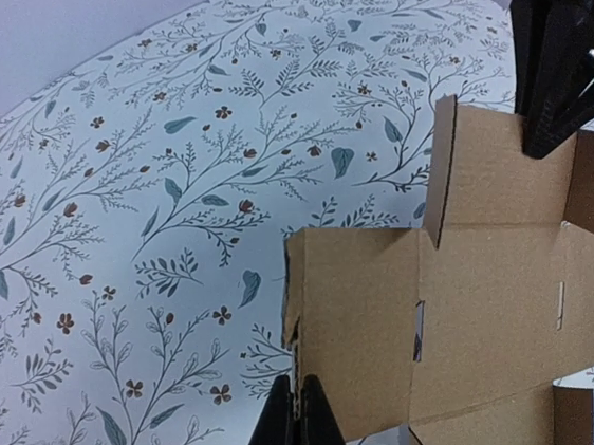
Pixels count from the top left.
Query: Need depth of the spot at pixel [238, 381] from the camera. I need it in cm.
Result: 22.0 cm
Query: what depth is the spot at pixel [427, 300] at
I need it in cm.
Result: 15.9 cm
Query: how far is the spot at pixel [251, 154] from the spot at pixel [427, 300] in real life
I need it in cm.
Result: 20.3 cm
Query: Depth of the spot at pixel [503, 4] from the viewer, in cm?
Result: 47.0 cm
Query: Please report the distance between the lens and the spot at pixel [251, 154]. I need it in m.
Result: 0.307 m
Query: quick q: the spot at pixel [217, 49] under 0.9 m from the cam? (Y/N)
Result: Y
